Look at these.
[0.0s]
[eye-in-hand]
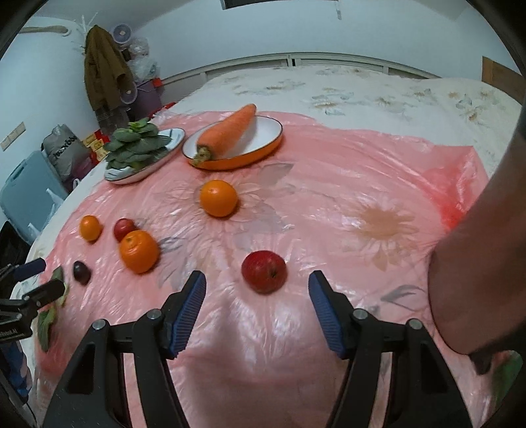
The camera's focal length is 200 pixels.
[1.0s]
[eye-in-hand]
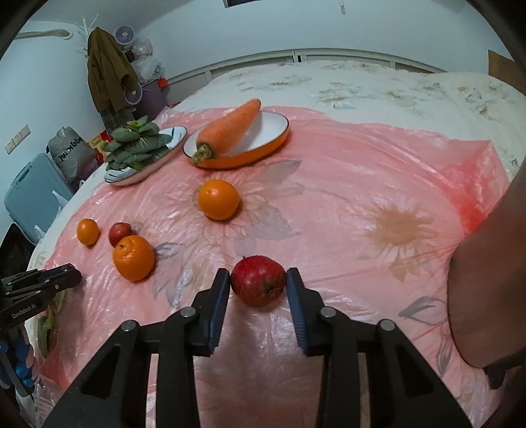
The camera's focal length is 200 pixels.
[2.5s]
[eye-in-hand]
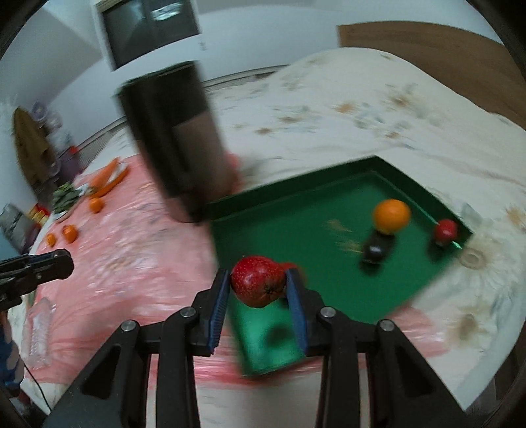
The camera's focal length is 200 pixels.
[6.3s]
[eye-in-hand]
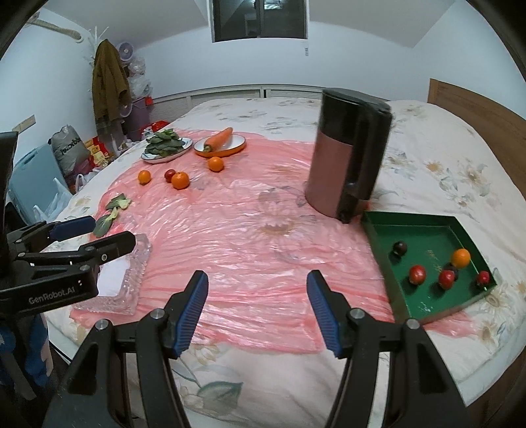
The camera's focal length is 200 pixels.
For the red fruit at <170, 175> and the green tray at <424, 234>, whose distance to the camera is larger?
The red fruit
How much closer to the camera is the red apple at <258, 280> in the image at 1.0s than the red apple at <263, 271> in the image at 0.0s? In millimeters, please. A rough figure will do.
32 mm
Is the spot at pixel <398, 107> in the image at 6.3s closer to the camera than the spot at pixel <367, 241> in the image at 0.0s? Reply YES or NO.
NO
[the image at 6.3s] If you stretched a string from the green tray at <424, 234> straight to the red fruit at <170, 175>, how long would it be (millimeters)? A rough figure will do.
~611 mm
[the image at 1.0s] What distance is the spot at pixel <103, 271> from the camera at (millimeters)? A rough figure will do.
~176 mm
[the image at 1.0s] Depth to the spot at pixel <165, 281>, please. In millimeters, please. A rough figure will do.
~158 mm
